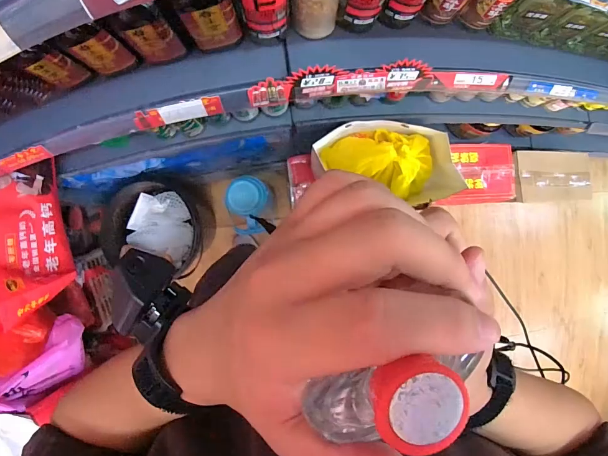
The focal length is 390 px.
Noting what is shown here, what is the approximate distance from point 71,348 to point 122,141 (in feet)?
1.688

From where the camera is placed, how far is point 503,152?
3.694ft

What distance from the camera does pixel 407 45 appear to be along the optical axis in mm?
530

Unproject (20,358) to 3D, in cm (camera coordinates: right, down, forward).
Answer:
(-59.6, 25.2, 60.9)

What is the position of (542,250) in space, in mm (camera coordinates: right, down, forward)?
(1084, 66, 1503)

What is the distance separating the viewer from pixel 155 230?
4.111ft

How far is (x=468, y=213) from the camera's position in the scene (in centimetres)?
147.2

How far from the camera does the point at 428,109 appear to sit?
92.4cm

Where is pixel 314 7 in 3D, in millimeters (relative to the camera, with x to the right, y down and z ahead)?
(16, -285, 435)

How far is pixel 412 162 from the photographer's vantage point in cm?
83.2

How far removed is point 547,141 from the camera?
132.1cm

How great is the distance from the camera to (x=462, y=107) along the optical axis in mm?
933

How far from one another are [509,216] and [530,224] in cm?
11.8

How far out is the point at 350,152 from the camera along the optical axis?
867 mm
